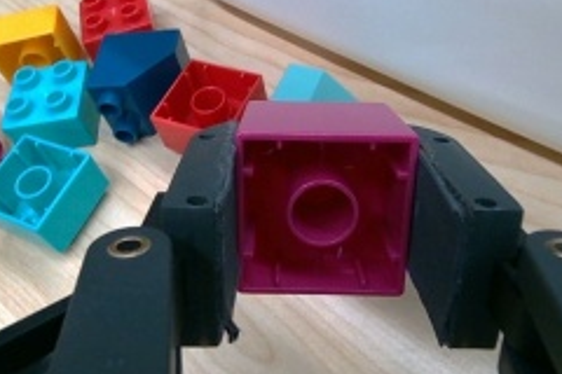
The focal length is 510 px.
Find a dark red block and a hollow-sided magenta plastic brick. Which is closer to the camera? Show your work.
Dark red block: pixel (211, 92), depth ≈ 19.0 cm
Hollow-sided magenta plastic brick: pixel (324, 153), depth ≈ 9.5 cm
Compare the depths: 9.5 < 19.0
Answer: hollow-sided magenta plastic brick
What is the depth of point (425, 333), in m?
0.150
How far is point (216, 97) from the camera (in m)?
0.191
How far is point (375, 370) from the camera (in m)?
0.145
